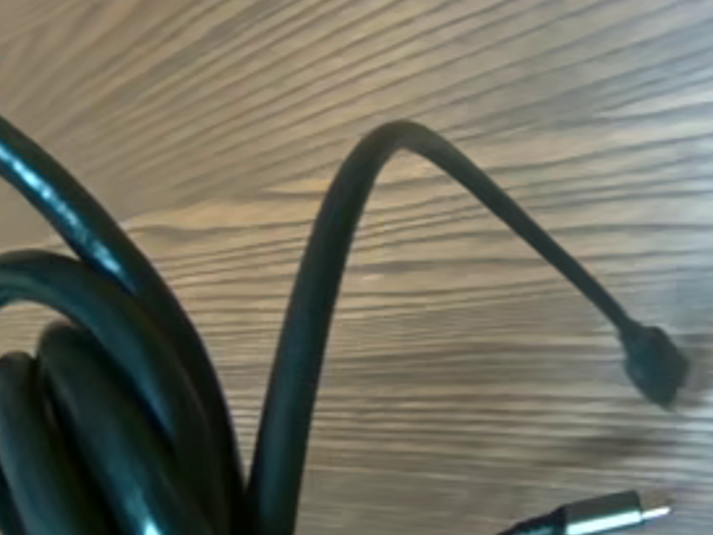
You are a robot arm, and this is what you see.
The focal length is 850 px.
measured depth of the spot at pixel (90,97) ... 428 mm
less depth (the spot at pixel (252,61) vs the spot at pixel (659,319)) ... the spot at pixel (659,319)
depth to the spot at pixel (685,257) ... 268 mm
the spot at pixel (481,199) depth value ... 297 mm
depth reading for the spot at pixel (698,236) ... 266 mm
the spot at pixel (445,63) depth ... 315 mm
